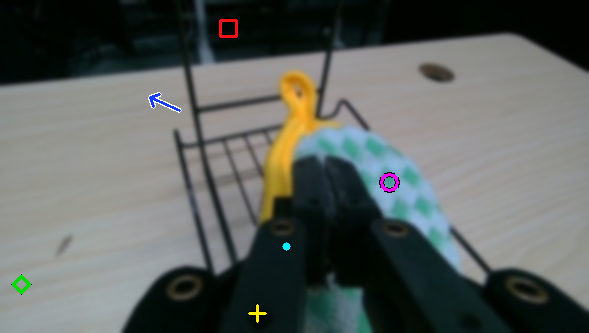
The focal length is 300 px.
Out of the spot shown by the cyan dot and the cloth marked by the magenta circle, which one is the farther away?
the cloth marked by the magenta circle
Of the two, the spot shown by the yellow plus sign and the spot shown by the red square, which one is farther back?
the spot shown by the red square
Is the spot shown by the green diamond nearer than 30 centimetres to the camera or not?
yep
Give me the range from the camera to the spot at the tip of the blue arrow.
32.5 centimetres
